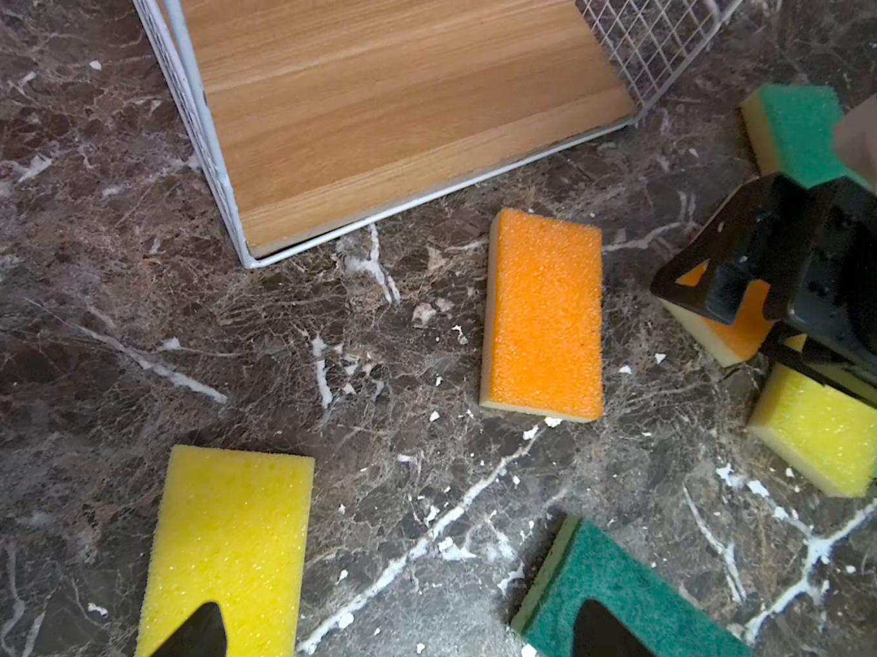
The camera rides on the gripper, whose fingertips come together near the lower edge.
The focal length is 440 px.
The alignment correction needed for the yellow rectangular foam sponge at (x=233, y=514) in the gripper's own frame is 8 cm left and 6 cm down.
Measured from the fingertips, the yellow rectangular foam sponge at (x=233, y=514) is 14 cm away.
